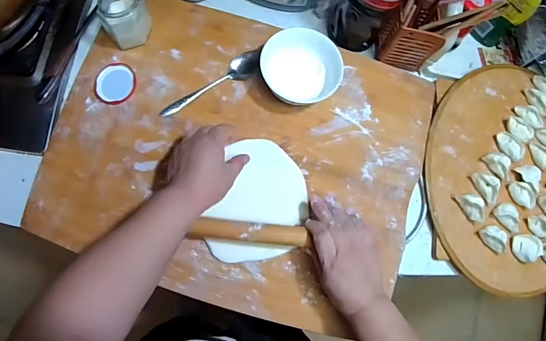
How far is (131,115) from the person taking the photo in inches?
22.09

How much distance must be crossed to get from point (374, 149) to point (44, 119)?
20.26 inches

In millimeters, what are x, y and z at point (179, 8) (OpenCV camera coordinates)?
(-154, -265, 601)

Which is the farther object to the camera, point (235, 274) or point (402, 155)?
point (402, 155)

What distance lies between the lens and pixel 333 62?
56.0 cm

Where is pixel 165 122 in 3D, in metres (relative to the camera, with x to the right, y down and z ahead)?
(-0.157, -0.069, 0.565)

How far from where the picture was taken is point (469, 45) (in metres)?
0.66

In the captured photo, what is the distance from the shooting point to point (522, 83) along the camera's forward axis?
2.049 feet

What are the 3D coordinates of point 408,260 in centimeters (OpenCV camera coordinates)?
(21.1, 14.1, 58.2)

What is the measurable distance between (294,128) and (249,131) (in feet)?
0.22

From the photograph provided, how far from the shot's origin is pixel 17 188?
1.743 ft

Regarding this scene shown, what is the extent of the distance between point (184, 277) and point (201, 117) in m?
0.23

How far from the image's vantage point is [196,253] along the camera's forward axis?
0.54 metres

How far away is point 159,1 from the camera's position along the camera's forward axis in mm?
599

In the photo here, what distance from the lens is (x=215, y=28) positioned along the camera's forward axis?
595mm

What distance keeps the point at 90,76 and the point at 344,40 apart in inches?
16.02

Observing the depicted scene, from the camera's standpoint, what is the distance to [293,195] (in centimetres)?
55.5

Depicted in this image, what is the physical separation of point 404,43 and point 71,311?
55.0cm

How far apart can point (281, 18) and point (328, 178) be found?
280mm
